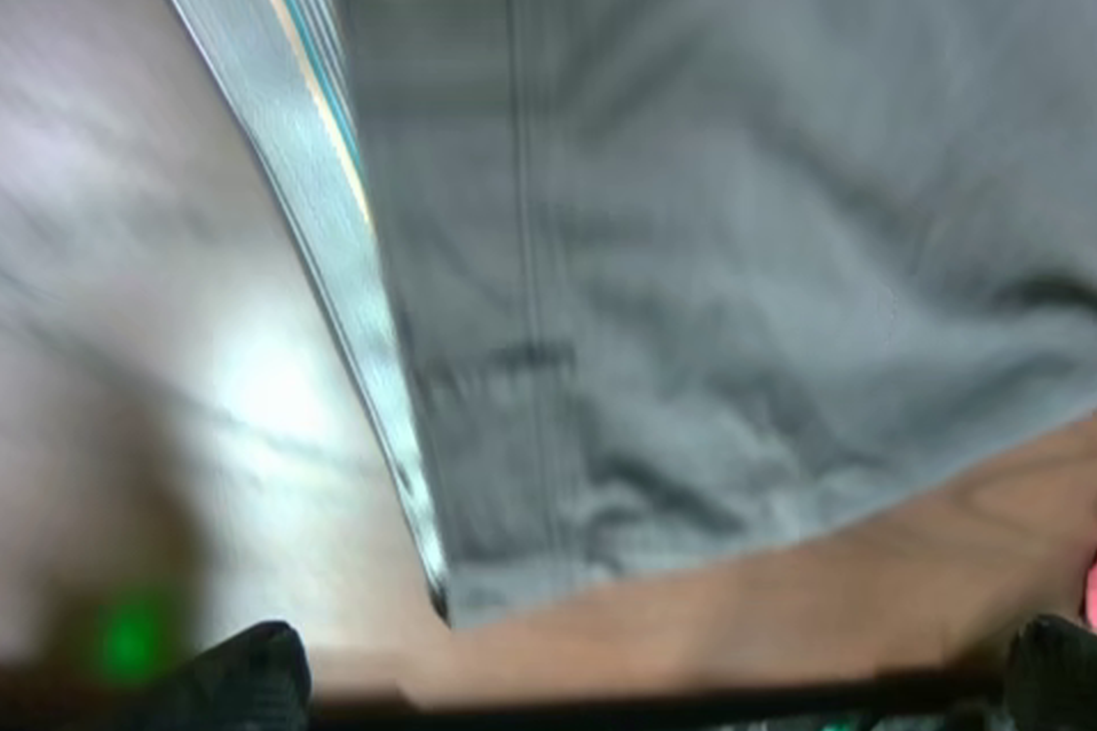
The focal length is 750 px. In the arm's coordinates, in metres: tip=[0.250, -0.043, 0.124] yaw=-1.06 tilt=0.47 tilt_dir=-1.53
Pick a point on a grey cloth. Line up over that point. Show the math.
Grey cloth: at (807, 223)
Spot straight below the gripper: (442, 228)
Offset right in the picture ~ 0.115 m
Offset up in the picture ~ -0.018 m
Picture right, in the arm's axes = (cos(yaw), sin(yaw)) = (cos(-1.06), sin(-1.06)) = (0.489, -0.872)
Picture up, in the arm's axes = (-sin(yaw), cos(yaw)) = (0.872, 0.489)
Move = offset right * picture right + offset up * picture up = 0.115 * (0.489, -0.872) + (-0.018) * (0.872, 0.489) = (0.041, -0.109) m
Target = tip + move = (0.250, -0.043) + (0.041, -0.109) = (0.291, -0.152) m
Distance to move = sqrt(0.041**2 + (-0.109)**2) = 0.116 m
Lined up already (within 0.02 m)? 0.116 >= 0.02, so no
